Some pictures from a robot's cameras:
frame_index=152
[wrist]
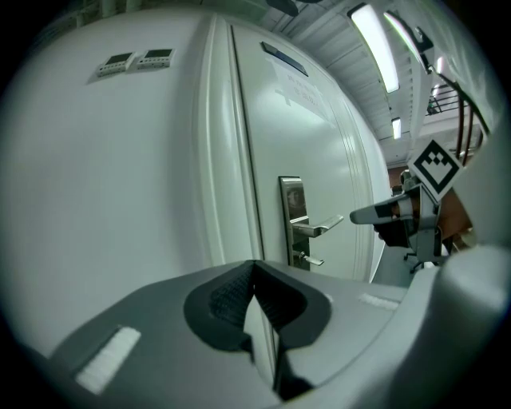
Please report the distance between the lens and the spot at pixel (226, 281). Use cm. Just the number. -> 6.9
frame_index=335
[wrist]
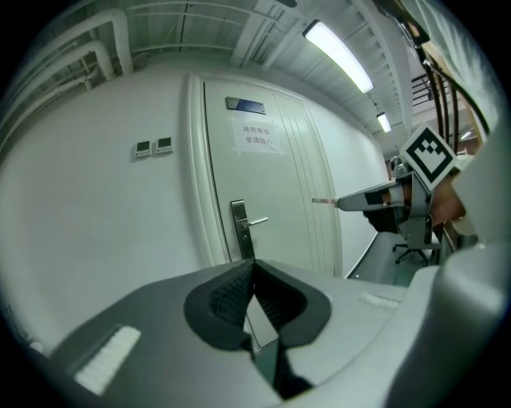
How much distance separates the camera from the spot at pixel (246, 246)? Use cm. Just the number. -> 58.8
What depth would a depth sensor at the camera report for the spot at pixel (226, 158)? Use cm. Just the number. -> 59.3
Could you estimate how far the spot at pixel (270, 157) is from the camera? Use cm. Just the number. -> 70.6
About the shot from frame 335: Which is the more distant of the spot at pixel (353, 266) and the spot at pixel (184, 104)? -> spot at pixel (353, 266)
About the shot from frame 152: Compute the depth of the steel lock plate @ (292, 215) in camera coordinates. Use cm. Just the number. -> 25.7
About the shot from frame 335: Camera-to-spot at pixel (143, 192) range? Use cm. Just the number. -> 42.5
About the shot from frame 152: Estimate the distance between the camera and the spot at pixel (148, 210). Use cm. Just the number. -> 14.4
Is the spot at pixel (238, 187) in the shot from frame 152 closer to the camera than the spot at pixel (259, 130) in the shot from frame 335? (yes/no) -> Yes
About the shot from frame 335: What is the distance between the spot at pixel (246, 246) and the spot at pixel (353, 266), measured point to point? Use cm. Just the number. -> 139.0
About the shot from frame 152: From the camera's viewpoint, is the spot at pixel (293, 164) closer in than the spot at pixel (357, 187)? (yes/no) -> Yes
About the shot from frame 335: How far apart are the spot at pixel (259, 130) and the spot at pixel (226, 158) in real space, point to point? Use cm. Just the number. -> 30.9
